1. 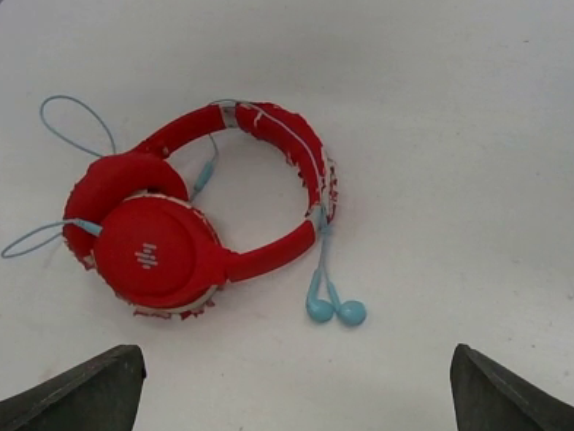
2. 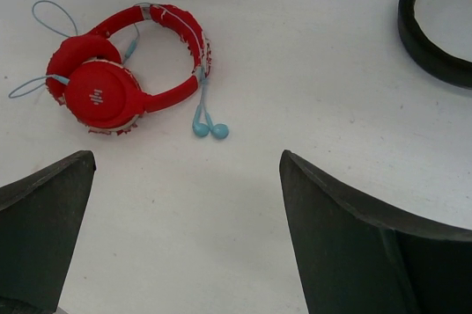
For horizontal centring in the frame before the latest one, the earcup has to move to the right.
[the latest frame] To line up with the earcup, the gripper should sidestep left.
